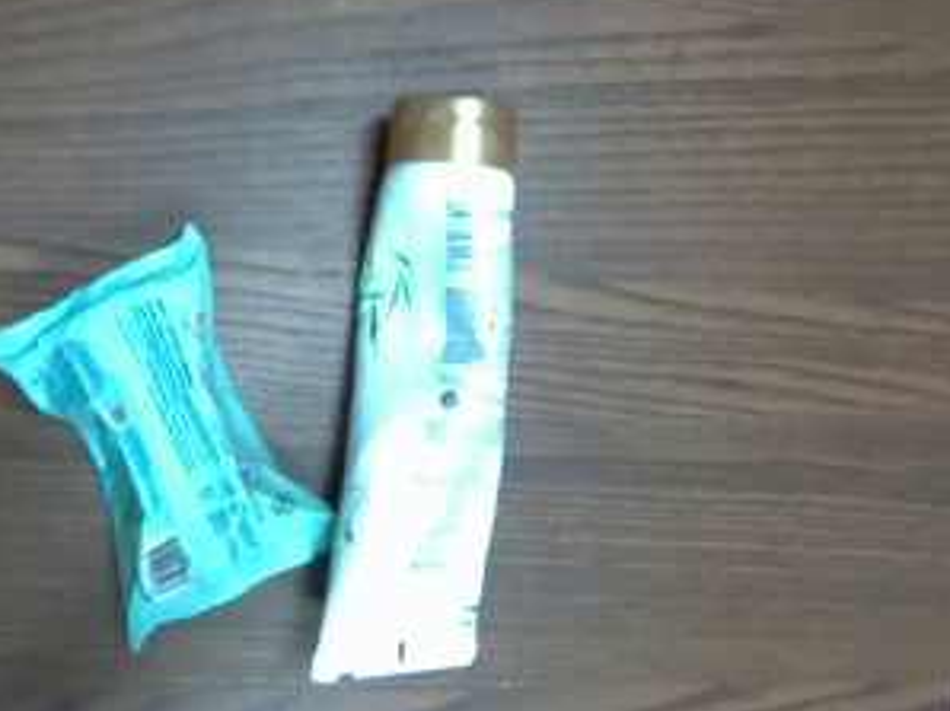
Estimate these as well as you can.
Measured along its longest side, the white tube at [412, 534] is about 208 millimeters.
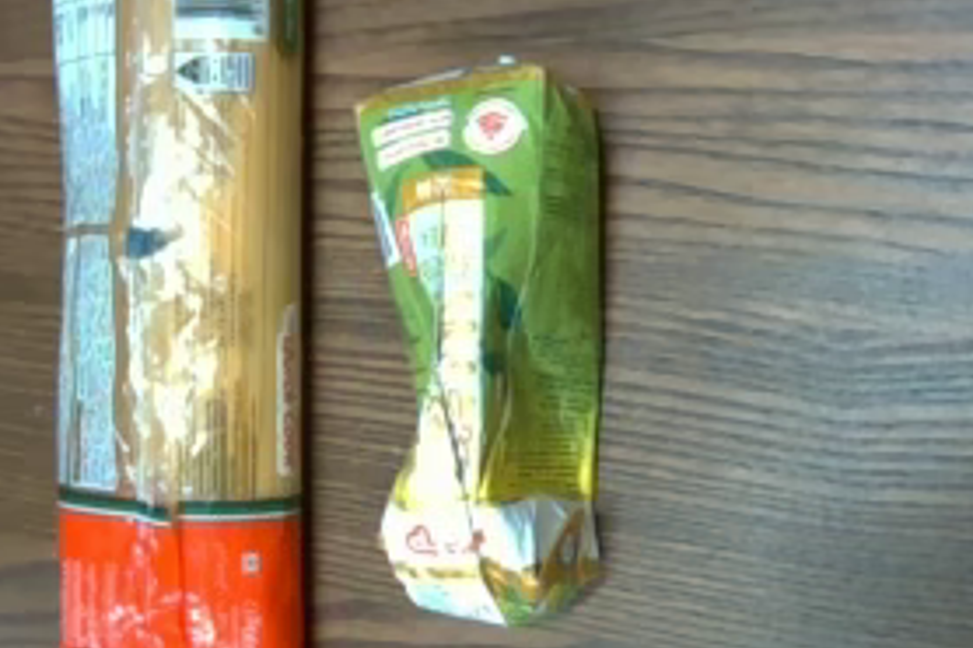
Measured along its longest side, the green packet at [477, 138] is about 137 millimeters.
